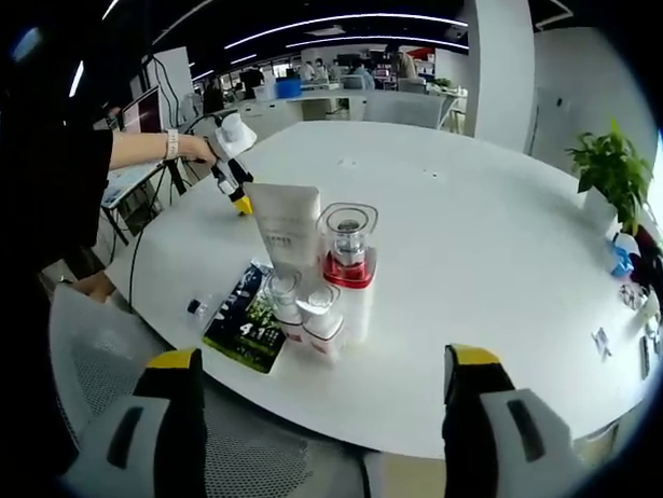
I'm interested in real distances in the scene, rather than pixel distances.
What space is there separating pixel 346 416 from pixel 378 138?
2.794ft

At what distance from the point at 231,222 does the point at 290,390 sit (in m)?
0.358

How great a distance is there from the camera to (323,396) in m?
0.203

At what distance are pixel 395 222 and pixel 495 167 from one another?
1.742ft

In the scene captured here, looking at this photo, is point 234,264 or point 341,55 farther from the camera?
point 341,55

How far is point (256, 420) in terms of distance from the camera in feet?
0.606

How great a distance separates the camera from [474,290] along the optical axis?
0.278m

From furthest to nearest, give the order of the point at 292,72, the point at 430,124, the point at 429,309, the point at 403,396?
the point at 292,72, the point at 430,124, the point at 429,309, the point at 403,396

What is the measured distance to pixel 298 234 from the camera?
0.162 m

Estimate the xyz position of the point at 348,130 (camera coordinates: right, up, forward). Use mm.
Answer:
(77, 504, 878)

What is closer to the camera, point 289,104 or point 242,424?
point 242,424

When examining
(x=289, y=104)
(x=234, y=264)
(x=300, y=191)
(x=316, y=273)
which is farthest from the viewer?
(x=289, y=104)

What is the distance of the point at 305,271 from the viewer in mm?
175

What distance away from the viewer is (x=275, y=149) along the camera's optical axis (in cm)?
77.3

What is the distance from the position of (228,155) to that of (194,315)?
0.912ft

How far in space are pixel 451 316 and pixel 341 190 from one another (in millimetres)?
351

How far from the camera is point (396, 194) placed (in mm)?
472

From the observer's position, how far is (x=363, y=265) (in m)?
0.161

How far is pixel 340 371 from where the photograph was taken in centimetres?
22.3

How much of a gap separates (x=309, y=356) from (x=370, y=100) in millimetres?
1309

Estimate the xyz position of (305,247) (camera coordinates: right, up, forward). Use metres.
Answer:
(-0.019, 0.001, 0.167)

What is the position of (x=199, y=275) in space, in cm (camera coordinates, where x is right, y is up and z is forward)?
(-22.4, -4.5, 34.1)

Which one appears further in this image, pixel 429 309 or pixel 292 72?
pixel 292 72
